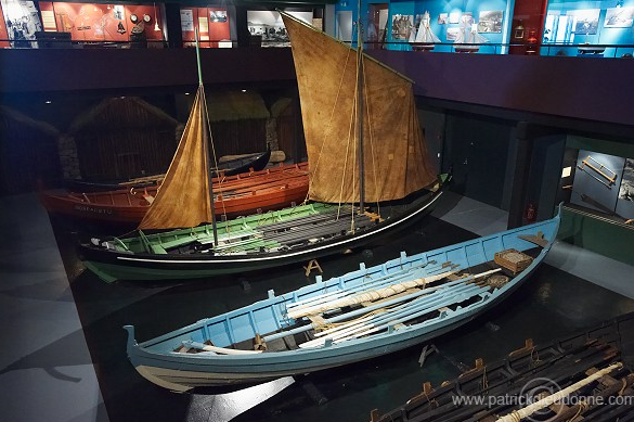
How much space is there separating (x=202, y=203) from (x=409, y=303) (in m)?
5.12

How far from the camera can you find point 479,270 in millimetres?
9730

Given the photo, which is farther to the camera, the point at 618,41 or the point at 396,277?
the point at 618,41

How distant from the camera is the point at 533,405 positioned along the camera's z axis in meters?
5.75

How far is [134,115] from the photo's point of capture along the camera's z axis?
57.0 feet

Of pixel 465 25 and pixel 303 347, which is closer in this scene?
pixel 303 347

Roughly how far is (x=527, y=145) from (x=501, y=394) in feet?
24.9

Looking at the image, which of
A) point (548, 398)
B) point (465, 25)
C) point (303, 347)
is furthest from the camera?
point (465, 25)

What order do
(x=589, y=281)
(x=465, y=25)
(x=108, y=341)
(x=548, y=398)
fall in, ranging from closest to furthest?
(x=548, y=398)
(x=108, y=341)
(x=589, y=281)
(x=465, y=25)

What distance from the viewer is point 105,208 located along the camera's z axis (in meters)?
12.4

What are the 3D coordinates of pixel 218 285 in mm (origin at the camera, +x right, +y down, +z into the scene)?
(-2236, 1698, 10864)

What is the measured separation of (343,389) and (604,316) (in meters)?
5.64

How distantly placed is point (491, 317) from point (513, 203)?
13.9ft

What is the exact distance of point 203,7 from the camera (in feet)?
59.2

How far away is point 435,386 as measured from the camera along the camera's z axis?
7611mm

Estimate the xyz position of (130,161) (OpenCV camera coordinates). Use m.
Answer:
(-6.85, -1.83, 17.66)

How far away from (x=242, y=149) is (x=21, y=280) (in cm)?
1060

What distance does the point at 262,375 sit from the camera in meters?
6.89

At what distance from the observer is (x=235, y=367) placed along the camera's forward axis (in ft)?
21.8

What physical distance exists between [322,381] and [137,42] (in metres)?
11.1

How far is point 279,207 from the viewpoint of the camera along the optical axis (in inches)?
547

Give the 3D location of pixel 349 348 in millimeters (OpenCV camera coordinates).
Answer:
(489, 2066, 7160)

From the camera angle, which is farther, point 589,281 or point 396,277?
point 589,281
